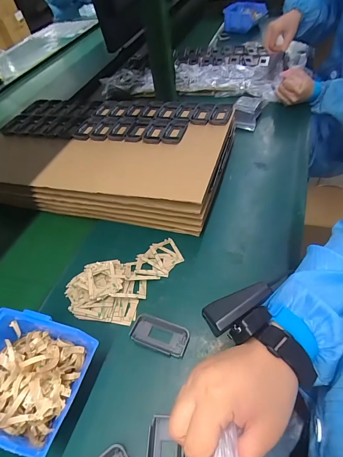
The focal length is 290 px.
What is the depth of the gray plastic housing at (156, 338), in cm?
37.9
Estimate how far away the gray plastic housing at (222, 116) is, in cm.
58.3
